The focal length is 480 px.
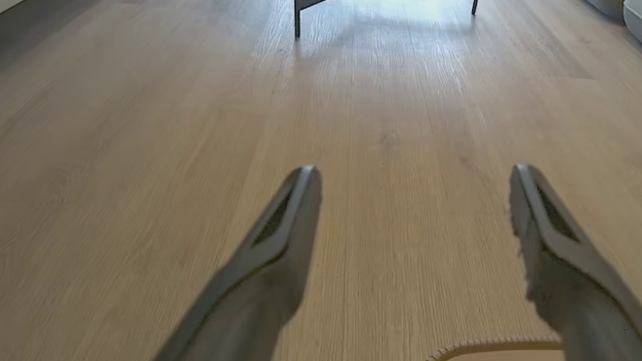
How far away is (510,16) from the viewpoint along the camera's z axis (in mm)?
1635

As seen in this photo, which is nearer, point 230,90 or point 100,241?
point 100,241

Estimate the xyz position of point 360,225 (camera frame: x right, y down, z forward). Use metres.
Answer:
(0.068, 0.076, 0.836)

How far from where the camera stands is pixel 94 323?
28.41 inches

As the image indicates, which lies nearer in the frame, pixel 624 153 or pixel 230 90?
pixel 624 153

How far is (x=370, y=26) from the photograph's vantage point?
4.982 feet

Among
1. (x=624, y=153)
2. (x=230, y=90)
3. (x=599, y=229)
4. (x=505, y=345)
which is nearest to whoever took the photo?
(x=505, y=345)

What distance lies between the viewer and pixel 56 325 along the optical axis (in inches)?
28.41

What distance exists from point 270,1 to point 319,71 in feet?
1.76

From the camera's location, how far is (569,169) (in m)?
0.94

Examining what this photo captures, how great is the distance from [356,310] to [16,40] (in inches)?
47.52

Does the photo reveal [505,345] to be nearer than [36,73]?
Yes

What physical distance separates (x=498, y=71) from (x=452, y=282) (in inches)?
30.88

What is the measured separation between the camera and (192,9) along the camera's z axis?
5.215ft

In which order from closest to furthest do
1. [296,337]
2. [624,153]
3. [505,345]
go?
[505,345], [296,337], [624,153]

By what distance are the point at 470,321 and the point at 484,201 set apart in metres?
0.27

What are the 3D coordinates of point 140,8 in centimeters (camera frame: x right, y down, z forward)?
(-55.4, -53.8, 157.1)

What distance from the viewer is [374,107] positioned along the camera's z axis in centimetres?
113.2

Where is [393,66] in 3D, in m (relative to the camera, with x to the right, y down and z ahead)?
(0.195, -0.315, 1.297)

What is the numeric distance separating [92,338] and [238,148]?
424 mm

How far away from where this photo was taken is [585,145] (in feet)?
3.27

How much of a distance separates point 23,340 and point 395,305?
47.1 centimetres

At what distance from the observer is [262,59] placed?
1.32m
